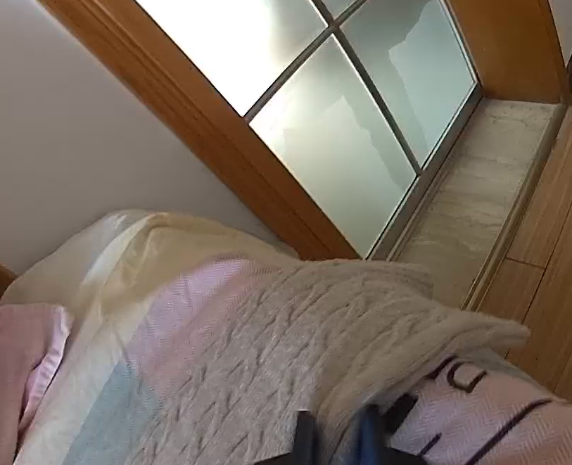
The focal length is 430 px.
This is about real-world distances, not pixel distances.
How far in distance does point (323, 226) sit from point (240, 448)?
0.433 metres

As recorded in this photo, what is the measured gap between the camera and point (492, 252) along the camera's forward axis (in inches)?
39.78

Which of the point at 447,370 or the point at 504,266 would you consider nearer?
the point at 447,370

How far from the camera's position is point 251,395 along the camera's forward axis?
14.7 centimetres

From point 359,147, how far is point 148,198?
0.715 metres

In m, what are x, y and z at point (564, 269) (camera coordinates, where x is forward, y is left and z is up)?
(0.887, -0.659, -0.062)

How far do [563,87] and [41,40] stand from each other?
4.698 feet

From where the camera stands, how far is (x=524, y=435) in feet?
0.295

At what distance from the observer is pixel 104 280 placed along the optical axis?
293 mm

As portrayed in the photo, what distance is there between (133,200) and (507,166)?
1091mm

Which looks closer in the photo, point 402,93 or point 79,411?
point 79,411

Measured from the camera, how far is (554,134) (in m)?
1.157

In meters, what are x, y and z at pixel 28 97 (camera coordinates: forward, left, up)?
(0.351, 0.246, 0.139)

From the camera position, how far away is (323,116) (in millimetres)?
972

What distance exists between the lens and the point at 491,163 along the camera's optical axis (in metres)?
1.202

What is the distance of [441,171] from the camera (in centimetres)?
128.5

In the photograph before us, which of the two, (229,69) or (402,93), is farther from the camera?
(402,93)

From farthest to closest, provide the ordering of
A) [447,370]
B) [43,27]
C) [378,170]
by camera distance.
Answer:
[378,170]
[43,27]
[447,370]

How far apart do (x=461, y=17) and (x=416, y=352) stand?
56.12 inches

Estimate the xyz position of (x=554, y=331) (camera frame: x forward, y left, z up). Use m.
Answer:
(0.810, -0.587, -0.199)

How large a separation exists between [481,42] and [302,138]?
31.46 inches

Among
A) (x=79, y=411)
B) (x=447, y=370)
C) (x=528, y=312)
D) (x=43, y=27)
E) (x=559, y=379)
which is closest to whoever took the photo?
(x=447, y=370)

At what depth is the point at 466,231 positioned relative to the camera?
3.603 ft
